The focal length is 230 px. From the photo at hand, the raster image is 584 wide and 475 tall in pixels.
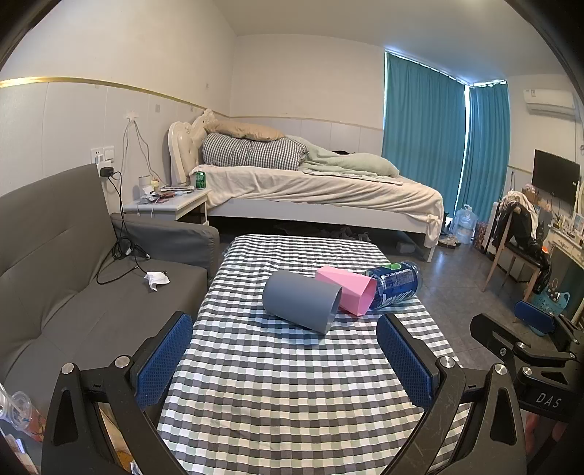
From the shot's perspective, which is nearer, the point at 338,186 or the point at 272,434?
the point at 272,434

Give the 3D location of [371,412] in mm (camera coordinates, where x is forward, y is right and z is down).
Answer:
(188, 98, 180)

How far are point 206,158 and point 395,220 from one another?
1.535 meters

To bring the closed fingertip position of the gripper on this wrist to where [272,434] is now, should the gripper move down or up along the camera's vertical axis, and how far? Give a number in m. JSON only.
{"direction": "down", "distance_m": 0.148}

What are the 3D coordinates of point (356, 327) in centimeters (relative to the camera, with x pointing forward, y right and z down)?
(31.9, 11.2, 11.9)

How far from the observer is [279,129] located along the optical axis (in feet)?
8.646

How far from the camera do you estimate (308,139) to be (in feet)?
8.777

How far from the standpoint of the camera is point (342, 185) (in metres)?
1.482

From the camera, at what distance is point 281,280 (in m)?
0.311

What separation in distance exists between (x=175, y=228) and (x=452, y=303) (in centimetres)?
165.3

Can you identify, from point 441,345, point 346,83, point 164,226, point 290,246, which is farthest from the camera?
point 346,83

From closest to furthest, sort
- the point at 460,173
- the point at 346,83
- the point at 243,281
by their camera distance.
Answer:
the point at 243,281
the point at 346,83
the point at 460,173

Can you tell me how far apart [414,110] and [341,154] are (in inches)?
57.33

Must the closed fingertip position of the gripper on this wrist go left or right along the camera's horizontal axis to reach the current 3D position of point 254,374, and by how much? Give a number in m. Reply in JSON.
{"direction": "left", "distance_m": 0.034}

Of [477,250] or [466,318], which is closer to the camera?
[466,318]

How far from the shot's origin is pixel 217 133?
1754mm

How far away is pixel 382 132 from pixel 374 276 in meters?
3.048

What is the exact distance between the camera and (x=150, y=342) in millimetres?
76

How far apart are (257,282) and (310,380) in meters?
0.223

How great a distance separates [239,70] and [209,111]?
3.652 ft

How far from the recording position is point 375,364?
253 mm

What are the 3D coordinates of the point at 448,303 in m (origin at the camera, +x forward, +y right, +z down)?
(1.157, 1.085, 0.346)

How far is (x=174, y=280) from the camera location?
740mm

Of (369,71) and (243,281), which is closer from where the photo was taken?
(243,281)

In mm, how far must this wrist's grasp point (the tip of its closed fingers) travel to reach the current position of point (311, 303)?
157

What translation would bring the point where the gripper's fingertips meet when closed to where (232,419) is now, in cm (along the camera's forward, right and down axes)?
(4.8, -5.2, 13.9)

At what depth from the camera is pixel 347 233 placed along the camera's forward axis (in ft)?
5.984
